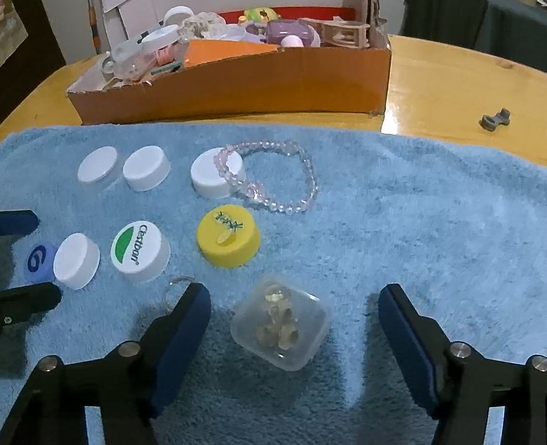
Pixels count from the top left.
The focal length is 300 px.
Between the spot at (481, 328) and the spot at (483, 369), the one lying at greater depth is the spot at (481, 328).
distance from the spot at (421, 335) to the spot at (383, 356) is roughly 3.6 cm
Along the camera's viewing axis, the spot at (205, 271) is 14.3 cm out.
